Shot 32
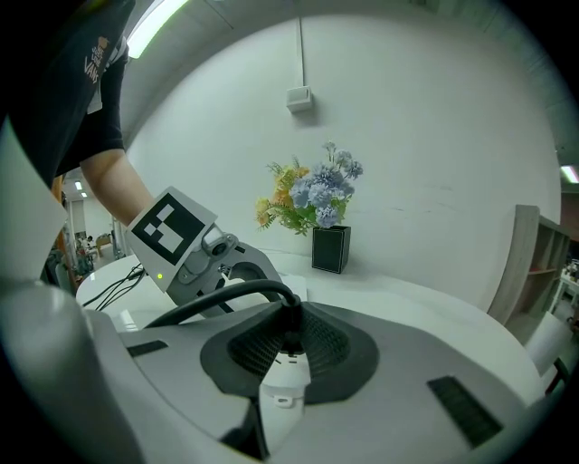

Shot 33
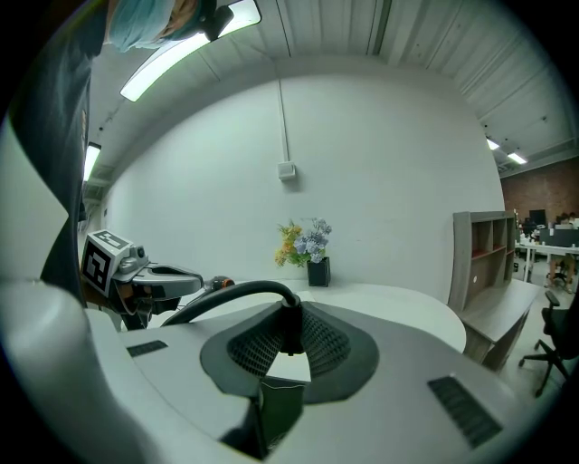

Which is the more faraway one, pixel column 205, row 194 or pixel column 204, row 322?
pixel column 205, row 194
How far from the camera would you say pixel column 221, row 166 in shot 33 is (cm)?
80.2 centimetres
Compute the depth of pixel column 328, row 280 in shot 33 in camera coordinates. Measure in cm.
61.2 centimetres
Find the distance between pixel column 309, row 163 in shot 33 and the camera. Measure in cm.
71.0 centimetres
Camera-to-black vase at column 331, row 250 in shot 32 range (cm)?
35.5 centimetres
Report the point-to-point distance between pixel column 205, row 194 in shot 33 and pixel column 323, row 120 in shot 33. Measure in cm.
90.0 centimetres
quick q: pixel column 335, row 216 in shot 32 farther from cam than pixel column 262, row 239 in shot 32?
no
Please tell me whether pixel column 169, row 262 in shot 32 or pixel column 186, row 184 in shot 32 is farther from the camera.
pixel column 186, row 184 in shot 32
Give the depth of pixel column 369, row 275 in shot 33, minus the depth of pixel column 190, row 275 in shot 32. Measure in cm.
54.6 centimetres
